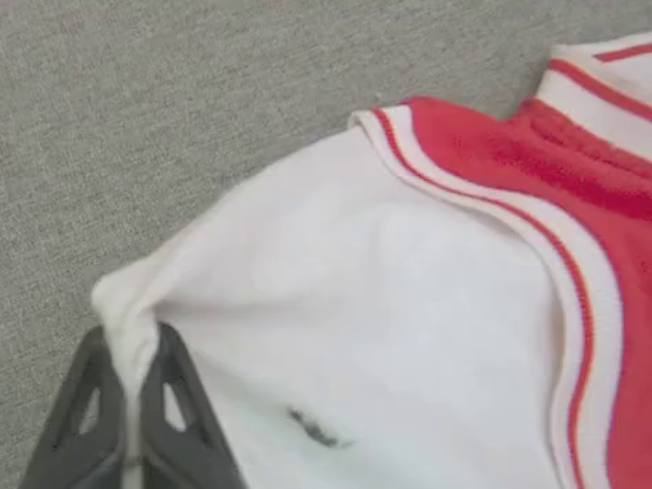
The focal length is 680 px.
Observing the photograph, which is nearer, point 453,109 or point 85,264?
point 85,264

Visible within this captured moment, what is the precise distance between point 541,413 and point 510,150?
0.068 metres

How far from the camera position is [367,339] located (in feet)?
0.491

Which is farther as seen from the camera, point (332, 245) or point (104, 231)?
point (104, 231)

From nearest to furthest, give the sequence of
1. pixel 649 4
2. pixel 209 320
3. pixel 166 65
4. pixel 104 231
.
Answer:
pixel 209 320 → pixel 104 231 → pixel 166 65 → pixel 649 4

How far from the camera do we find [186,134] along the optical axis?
7.79 inches

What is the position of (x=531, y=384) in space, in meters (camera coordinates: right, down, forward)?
(0.044, 0.032, 0.170)

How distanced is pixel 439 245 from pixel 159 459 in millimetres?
107

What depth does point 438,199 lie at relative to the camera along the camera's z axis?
0.591ft

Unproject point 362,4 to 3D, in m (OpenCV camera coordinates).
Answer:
(0.009, -0.074, 0.226)

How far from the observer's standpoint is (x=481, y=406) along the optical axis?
0.524ft

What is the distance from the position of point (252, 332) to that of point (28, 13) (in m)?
0.145

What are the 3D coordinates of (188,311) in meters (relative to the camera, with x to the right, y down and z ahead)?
(-0.027, 0.013, 0.134)

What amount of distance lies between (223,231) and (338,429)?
0.047 metres

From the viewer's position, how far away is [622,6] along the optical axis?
0.237 meters

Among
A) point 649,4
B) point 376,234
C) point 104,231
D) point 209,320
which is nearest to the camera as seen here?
point 209,320

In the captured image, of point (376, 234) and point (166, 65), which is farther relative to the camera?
point (166, 65)

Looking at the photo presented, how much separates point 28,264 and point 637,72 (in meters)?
0.176

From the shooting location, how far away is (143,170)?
0.191 m

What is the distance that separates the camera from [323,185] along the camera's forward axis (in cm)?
16.5

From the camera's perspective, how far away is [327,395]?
139mm

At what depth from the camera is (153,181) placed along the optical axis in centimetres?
19.0

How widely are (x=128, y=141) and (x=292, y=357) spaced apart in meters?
0.092
